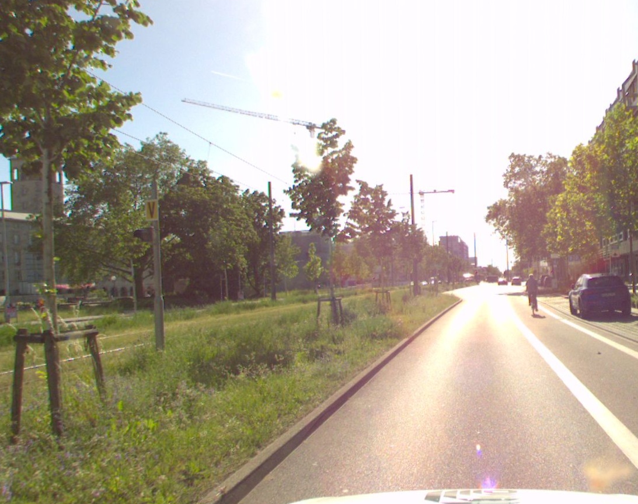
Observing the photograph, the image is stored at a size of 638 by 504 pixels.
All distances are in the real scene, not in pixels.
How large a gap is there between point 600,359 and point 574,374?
1791 mm

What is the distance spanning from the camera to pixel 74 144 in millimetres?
6224

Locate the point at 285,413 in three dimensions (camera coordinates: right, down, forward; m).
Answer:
(-0.31, 1.80, 6.59)

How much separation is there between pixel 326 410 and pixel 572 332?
1129cm

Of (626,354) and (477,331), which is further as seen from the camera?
(477,331)

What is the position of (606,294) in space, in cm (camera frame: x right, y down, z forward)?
(1037, 150, 1868)

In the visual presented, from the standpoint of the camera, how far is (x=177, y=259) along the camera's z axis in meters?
77.7

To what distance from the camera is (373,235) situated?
26841 mm

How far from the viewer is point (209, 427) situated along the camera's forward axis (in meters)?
5.91

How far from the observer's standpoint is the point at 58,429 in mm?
6155

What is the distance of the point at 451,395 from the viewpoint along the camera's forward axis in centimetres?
744

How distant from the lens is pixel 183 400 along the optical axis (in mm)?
6986

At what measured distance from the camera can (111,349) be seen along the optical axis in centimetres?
1693

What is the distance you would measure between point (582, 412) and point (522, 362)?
4.11 meters

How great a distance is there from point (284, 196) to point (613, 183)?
1755 centimetres

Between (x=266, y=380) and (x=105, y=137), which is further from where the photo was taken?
(x=266, y=380)

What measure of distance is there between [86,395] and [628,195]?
72.4ft

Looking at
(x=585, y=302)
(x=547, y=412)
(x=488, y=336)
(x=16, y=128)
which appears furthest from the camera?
(x=585, y=302)

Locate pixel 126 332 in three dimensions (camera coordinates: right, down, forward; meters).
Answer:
(-6.87, 3.05, 23.86)

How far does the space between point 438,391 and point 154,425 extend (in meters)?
3.83

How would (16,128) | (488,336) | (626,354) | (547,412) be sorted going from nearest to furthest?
(547,412), (16,128), (626,354), (488,336)

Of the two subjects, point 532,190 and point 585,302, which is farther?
point 532,190

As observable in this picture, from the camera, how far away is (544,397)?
6.91m
